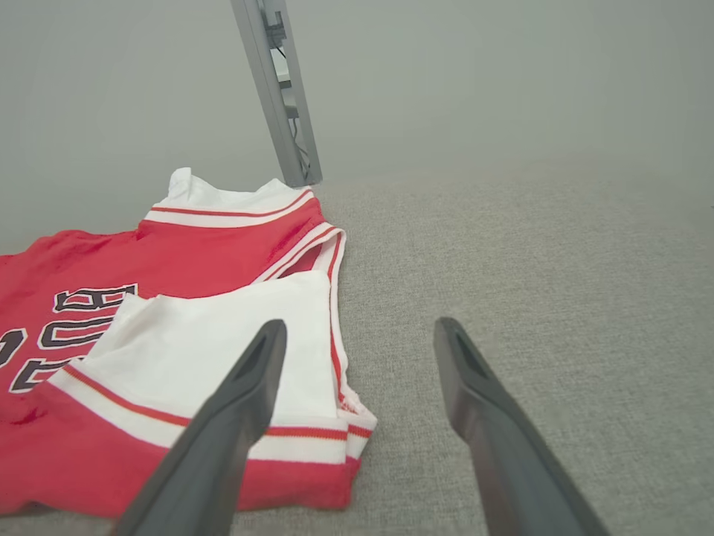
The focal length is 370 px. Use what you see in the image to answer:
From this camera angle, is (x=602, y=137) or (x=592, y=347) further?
(x=602, y=137)

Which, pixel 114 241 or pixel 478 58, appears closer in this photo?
pixel 114 241

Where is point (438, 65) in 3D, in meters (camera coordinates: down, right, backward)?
(-0.305, 0.122, -0.576)

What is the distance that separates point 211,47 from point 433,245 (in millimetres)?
495

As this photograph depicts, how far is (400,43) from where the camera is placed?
560mm

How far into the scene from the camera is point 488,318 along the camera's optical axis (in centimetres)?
19.5

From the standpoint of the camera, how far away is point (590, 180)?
315 millimetres

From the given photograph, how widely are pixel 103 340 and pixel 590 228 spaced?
306mm

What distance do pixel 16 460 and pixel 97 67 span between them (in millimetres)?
603

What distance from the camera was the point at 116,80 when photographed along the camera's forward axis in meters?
0.562

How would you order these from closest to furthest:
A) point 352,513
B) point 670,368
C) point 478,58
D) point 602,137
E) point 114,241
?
point 352,513 → point 670,368 → point 114,241 → point 478,58 → point 602,137

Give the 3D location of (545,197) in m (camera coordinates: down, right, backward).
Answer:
(-0.056, 0.149, -0.296)

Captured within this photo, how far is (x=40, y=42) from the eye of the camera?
52.7 centimetres

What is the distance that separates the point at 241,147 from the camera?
2.058ft

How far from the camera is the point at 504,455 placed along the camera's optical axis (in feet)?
0.211

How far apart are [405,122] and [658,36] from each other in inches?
15.29

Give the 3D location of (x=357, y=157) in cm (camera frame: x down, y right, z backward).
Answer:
(-19.1, 0.0, -65.6)

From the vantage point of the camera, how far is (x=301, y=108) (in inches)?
23.96

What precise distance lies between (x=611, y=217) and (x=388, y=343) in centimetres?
19.7

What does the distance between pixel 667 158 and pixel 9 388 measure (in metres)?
0.916

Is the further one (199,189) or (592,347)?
(199,189)

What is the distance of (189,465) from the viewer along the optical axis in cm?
5.9

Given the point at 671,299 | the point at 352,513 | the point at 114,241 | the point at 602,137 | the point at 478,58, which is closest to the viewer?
the point at 352,513
